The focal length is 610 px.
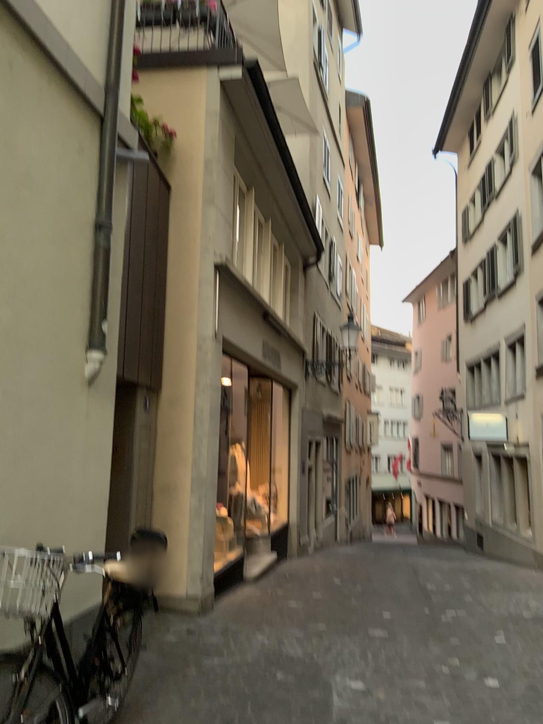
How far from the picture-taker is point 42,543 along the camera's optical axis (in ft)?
10.7

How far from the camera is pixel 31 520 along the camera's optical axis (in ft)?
10.4

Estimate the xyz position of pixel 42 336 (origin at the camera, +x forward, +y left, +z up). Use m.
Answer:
(3.31, 1.26, 0.13)

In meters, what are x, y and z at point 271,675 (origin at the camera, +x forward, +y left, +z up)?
(4.42, 0.01, -2.31)

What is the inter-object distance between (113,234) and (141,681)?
10.0ft

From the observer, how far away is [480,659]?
4.84 m

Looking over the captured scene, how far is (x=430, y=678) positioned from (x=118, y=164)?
433 centimetres

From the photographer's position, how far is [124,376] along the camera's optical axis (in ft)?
14.0

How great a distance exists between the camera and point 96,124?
3.99 metres

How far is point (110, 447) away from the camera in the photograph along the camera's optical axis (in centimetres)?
416

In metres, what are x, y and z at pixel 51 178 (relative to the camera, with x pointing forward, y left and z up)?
(3.41, 1.25, 1.02)

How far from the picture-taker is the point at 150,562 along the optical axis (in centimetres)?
394

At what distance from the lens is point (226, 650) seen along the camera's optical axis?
15.8ft

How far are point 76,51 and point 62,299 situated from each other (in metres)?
1.56

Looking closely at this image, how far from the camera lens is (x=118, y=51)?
4.09m

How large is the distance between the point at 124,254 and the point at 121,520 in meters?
1.87
